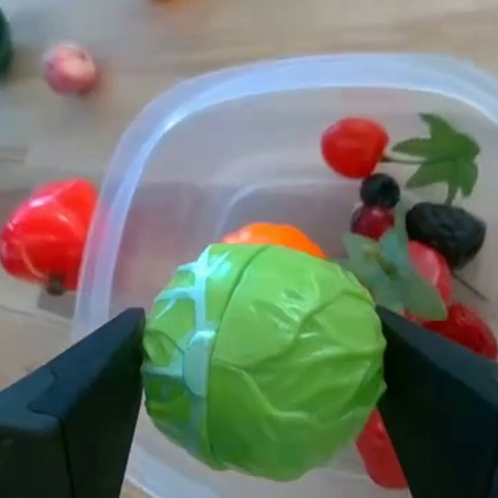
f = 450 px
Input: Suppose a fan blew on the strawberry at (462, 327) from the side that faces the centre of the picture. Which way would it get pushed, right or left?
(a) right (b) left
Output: a
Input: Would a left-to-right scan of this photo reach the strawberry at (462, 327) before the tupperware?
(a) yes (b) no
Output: b
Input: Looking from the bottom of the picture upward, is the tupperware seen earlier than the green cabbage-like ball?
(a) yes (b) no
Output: b
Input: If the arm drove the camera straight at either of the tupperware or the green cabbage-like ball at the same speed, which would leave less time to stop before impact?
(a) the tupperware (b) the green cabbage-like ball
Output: b
